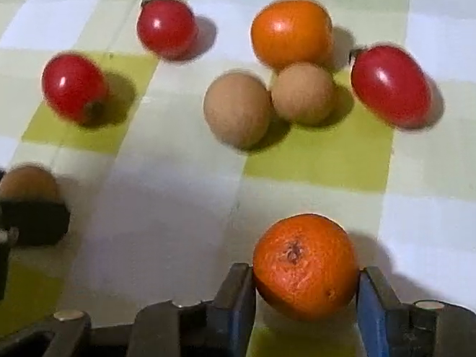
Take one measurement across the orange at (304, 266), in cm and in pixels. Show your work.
Real size ≈ 2.9 cm
Edge pixels: (292, 216), (318, 320)
Size in the image = √((318 − 292)² + (320 − 216)²) = 107 px
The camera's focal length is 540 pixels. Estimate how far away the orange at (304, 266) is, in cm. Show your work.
Distance from the camera = focal length × real size ÷ size in the image = 540 × 2.9 ÷ 107 = 14.6 cm
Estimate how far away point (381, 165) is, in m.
0.204
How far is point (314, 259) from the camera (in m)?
0.138
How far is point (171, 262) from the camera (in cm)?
19.2
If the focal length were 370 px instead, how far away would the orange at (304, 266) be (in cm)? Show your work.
Distance from the camera = focal length × real size ÷ size in the image = 370 × 2.9 ÷ 107 = 10.0 cm
